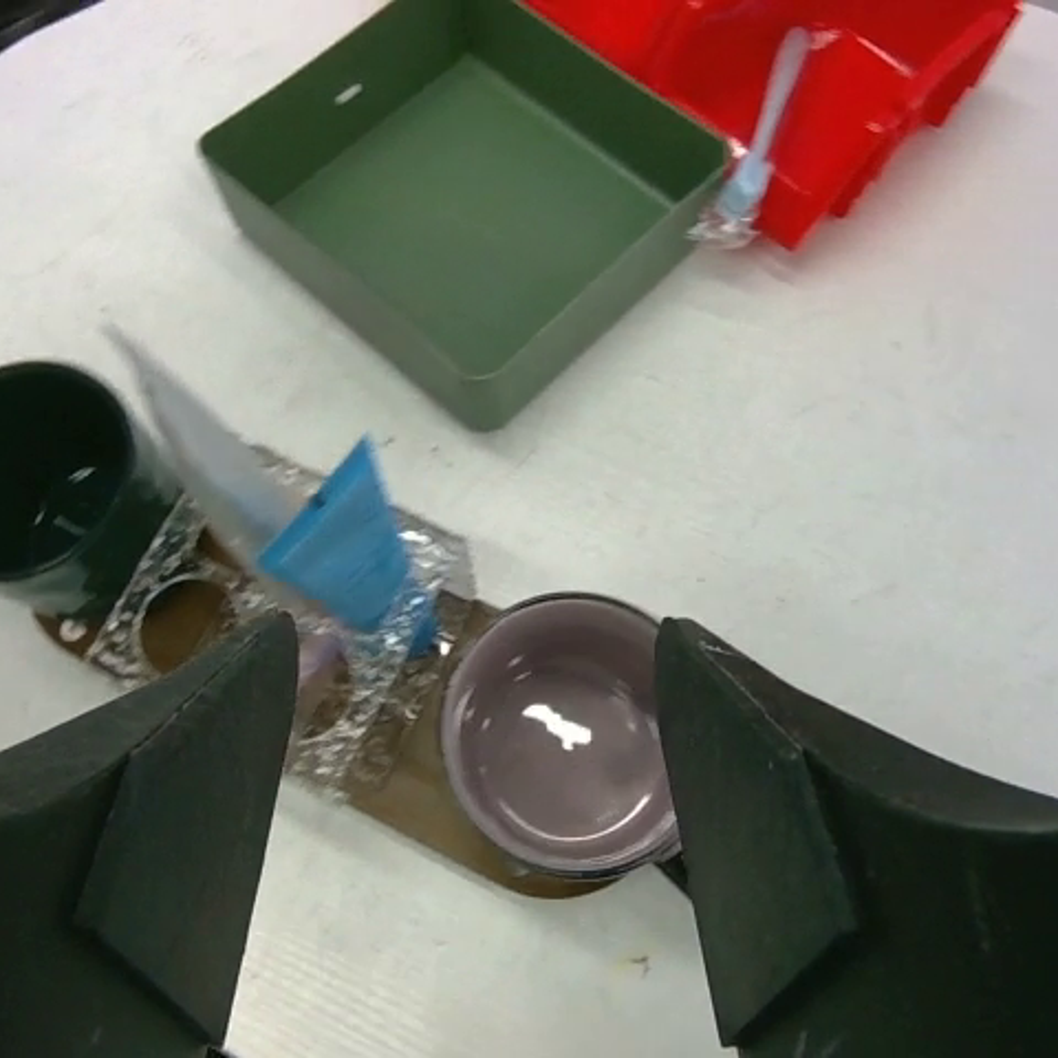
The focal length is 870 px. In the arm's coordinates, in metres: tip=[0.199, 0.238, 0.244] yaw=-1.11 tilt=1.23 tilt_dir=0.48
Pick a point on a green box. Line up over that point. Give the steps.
Green box: at (477, 188)
Where the gripper would land: (510, 762)
Error right in the picture ~ -0.017 m
Error up in the picture ~ 0.317 m
Picture right, in the arm's axes = (cos(yaw), sin(yaw)) = (cos(-1.11), sin(-1.11)) = (0.445, -0.896)
Picture up, in the arm's axes = (-sin(yaw), cos(yaw)) = (0.896, 0.445)
Move = error right * picture right + error up * picture up = -0.017 * (0.445, -0.896) + 0.317 * (0.896, 0.445) = (0.276, 0.156) m
Target = tip + move = (0.199, 0.238) + (0.276, 0.156) = (0.475, 0.394) m
Length of the move = sqrt(0.276**2 + 0.156**2) = 0.317 m
Lined up before the move (within 0.02 m)? 0.317 >= 0.02, so no
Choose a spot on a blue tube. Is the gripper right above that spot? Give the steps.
Blue tube: at (340, 552)
Where the gripper would land: (510, 762)
Error right in the picture ~ -0.044 m
Error up in the picture ~ 0.048 m
Picture right, in the arm's axes = (cos(yaw), sin(yaw)) = (cos(-1.11), sin(-1.11)) = (0.445, -0.896)
Picture up, in the arm's axes = (-sin(yaw), cos(yaw)) = (0.896, 0.445)
Move = error right * picture right + error up * picture up = -0.044 * (0.445, -0.896) + 0.048 * (0.896, 0.445) = (0.023, 0.061) m
Target = tip + move = (0.199, 0.238) + (0.023, 0.061) = (0.222, 0.299) m
Length of the move = sqrt(0.023**2 + 0.061**2) = 0.065 m
Lined up (within 0.02 m)? 0.065 >= 0.02, so no
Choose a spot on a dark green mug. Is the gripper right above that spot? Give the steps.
Dark green mug: at (36, 490)
Where the gripper would land: (510, 762)
Error right in the picture ~ -0.209 m
Error up in the picture ~ 0.116 m
Picture right, in the arm's axes = (cos(yaw), sin(yaw)) = (cos(-1.11), sin(-1.11)) = (0.445, -0.896)
Picture up, in the arm's axes = (-sin(yaw), cos(yaw)) = (0.896, 0.445)
Move = error right * picture right + error up * picture up = -0.209 * (0.445, -0.896) + 0.116 * (0.896, 0.445) = (0.011, 0.239) m
Target = tip + move = (0.199, 0.238) + (0.011, 0.239) = (0.210, 0.477) m
Length of the move = sqrt(0.011**2 + 0.239**2) = 0.239 m
Lined up (within 0.02 m)? 0.239 >= 0.02, so no
